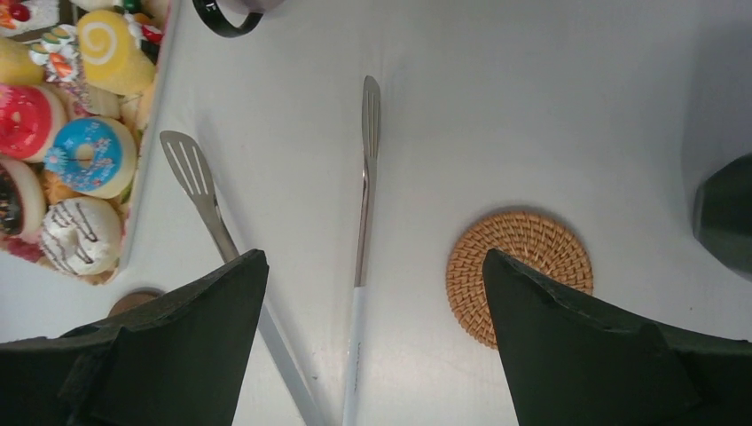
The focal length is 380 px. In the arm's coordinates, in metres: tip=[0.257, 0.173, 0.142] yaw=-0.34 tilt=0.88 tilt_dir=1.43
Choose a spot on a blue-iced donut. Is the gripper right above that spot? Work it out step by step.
Blue-iced donut: at (90, 157)
Spot straight below the gripper: (420, 228)
Gap right in the image ≈ -0.258 m
Gap up in the image ≈ 0.056 m
Image right, in the arm's axes = (cos(yaw), sin(yaw)) = (cos(-0.34), sin(-0.34)) = (0.943, -0.333)
Image up, in the arm's axes = (-sin(yaw), cos(yaw)) = (0.333, 0.943)
Move = gap right × image right + gap up × image up = -0.258 × (0.943, -0.333) + 0.056 × (0.333, 0.943) = (-0.225, 0.139) m
Goal = tip + move = (0.257, 0.173) + (-0.225, 0.139) = (0.032, 0.312) m
Distance to move = √((-0.225)² + 0.139²) = 0.264 m
Lined up (within 0.02 m)? 0.264 ≥ 0.02, so no
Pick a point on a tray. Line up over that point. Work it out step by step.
Tray: at (139, 114)
Spot straight below the gripper: (420, 228)
Gap right in the image ≈ -0.233 m
Gap up in the image ≈ 0.093 m
Image right, in the arm's axes = (cos(yaw), sin(yaw)) = (cos(-0.34), sin(-0.34)) = (0.943, -0.333)
Image up, in the arm's axes = (-sin(yaw), cos(yaw)) = (0.333, 0.943)
Move = gap right × image right + gap up × image up = -0.233 × (0.943, -0.333) + 0.093 × (0.333, 0.943) = (-0.189, 0.165) m
Goal = tip + move = (0.257, 0.173) + (-0.189, 0.165) = (0.068, 0.338) m
Distance to move = √((-0.189)² + 0.165²) = 0.251 m
Already lined up (within 0.02 m)? 0.251 ≥ 0.02, so no
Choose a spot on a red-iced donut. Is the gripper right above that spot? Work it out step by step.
Red-iced donut: at (32, 113)
Spot straight below the gripper: (420, 228)
Gap right in the image ≈ -0.317 m
Gap up in the image ≈ 0.094 m
Image right, in the arm's axes = (cos(yaw), sin(yaw)) = (cos(-0.34), sin(-0.34)) = (0.943, -0.333)
Image up, in the arm's axes = (-sin(yaw), cos(yaw)) = (0.333, 0.943)
Move = gap right × image right + gap up × image up = -0.317 × (0.943, -0.333) + 0.094 × (0.333, 0.943) = (-0.268, 0.194) m
Goal = tip + move = (0.257, 0.173) + (-0.268, 0.194) = (-0.011, 0.367) m
Distance to move = √((-0.268)² + 0.194²) = 0.331 m
Lined up (within 0.02 m)? 0.331 ≥ 0.02, so no
